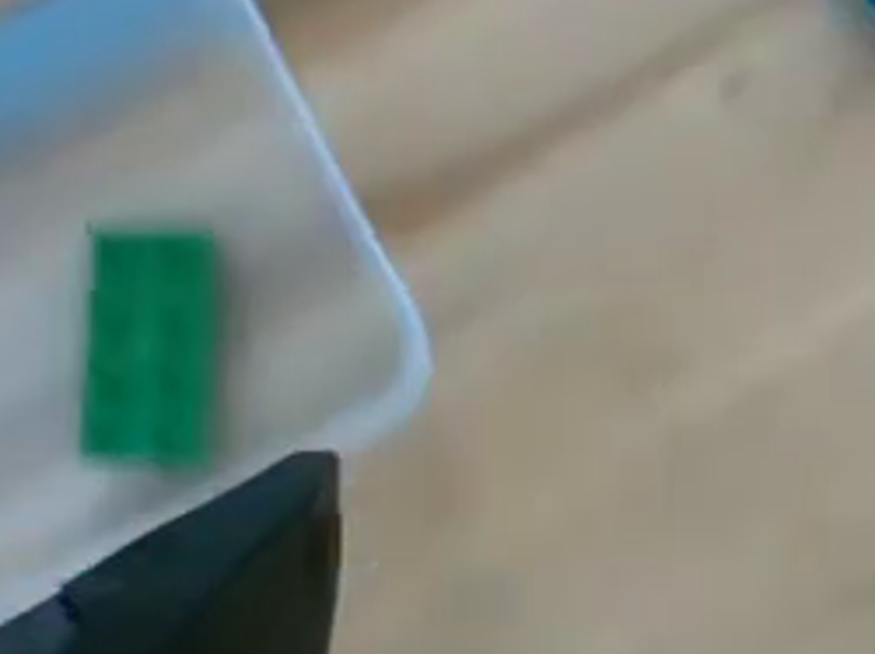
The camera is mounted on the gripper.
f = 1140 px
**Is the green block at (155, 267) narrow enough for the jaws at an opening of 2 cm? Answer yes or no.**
No

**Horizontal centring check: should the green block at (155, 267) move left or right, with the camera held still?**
Right

